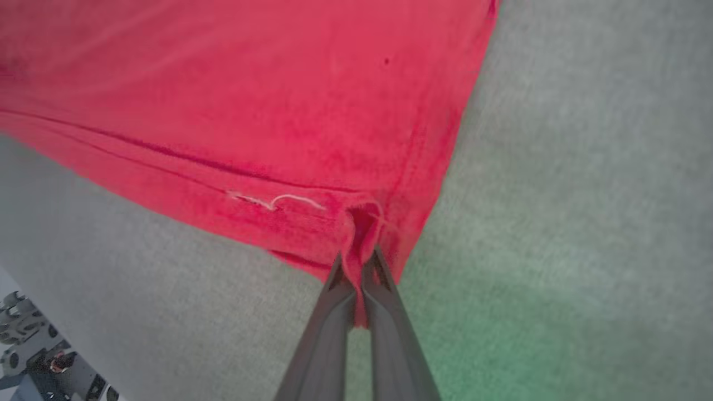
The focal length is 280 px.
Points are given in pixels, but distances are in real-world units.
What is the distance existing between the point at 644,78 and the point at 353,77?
0.11m

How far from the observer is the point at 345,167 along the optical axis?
0.384ft

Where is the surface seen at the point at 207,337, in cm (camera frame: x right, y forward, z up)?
(-6.9, 12.9, -6.4)

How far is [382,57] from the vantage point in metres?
0.12

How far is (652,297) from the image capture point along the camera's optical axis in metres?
0.09

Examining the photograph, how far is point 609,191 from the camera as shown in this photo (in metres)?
0.10

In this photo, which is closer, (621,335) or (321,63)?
(621,335)

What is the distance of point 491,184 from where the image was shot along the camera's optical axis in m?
0.10

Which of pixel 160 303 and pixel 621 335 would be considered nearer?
pixel 621 335

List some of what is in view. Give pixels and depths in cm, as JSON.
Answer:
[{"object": "shirt", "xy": [223, 83], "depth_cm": 13.7}]

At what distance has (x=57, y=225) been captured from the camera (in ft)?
0.51

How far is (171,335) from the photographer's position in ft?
0.43

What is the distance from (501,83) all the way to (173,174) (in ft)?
0.51

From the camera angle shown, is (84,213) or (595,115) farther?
(84,213)

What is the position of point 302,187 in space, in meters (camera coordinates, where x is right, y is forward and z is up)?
(-0.022, 0.119, 0.006)

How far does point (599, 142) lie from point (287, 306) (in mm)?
140

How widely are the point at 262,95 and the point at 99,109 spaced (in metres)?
0.10

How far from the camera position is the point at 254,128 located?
0.13 meters
